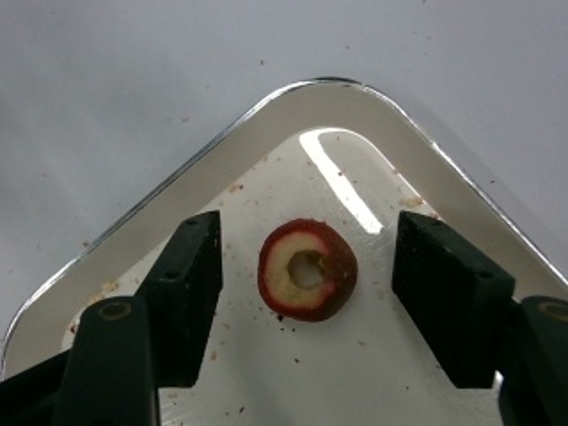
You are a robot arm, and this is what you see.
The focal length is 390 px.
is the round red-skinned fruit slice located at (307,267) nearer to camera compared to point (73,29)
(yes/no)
yes

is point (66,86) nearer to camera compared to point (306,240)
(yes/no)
no

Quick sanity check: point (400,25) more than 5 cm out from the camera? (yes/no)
yes

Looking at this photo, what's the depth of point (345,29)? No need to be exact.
Approximately 14 cm.

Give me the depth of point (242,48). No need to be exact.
Estimated at 14 cm.

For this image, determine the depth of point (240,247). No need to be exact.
13 cm from the camera.

